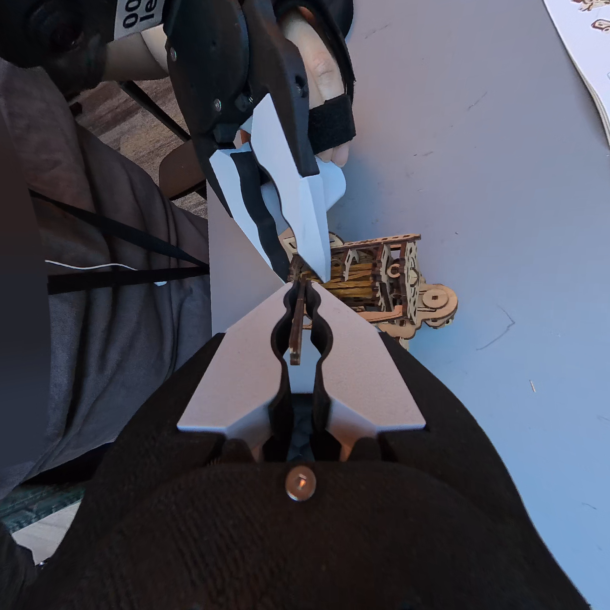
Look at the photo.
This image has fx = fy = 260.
Now find how far point [218, 409] is from point [269, 274]. [mm] Answer in JSON.

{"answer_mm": 204}

Now find how far point [120, 334] is from point [265, 267]. [mm] Answer in JSON.

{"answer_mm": 150}

Now find how far point [270, 133] is from point [420, 351]. [mm] Answer in JSON.

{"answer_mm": 180}

For my depth test, please say which of point [265, 267] and point [420, 351] is the farther object. Answer in JSON.

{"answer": "point [265, 267]"}

How far is point [270, 133] from me, looking through this camera (mm)? Answer in JSON.

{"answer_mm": 132}

Which sits in front relative to the camera, point [269, 274] or point [218, 409]? Answer in JSON.

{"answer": "point [218, 409]"}

